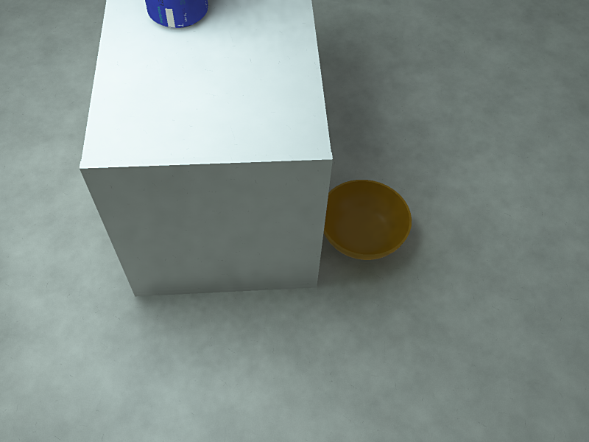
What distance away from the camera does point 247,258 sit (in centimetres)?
73.5

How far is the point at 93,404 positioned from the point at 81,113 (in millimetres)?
474

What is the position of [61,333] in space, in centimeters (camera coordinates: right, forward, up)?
(-29.4, 76.7, -14.1)

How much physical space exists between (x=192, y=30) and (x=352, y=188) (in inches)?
12.43

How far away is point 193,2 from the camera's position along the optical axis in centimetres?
65.9

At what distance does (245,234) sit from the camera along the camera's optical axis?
68.9 centimetres

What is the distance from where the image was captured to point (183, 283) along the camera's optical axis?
30.57 inches

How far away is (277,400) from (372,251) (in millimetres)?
241

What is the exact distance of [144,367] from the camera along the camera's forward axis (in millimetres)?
746

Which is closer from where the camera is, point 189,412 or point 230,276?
point 189,412

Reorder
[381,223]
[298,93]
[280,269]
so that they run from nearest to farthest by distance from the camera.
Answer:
[298,93] < [280,269] < [381,223]

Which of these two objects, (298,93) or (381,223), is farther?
(381,223)

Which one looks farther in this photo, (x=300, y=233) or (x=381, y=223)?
(x=381, y=223)

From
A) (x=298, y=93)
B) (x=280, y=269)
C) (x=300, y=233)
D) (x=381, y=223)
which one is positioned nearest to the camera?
(x=298, y=93)

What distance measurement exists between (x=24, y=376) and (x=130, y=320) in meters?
0.139

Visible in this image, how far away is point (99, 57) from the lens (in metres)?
0.654

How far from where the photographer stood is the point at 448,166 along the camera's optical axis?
36.65 inches

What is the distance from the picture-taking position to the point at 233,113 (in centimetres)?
61.6

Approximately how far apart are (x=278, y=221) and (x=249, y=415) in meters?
0.236

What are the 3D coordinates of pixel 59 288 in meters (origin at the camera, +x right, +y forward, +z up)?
(-0.310, 0.801, -0.089)

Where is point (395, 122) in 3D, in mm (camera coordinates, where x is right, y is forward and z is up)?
(162, 978, 158)

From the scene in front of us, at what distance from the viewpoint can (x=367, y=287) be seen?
81.4cm

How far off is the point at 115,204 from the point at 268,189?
0.157 m
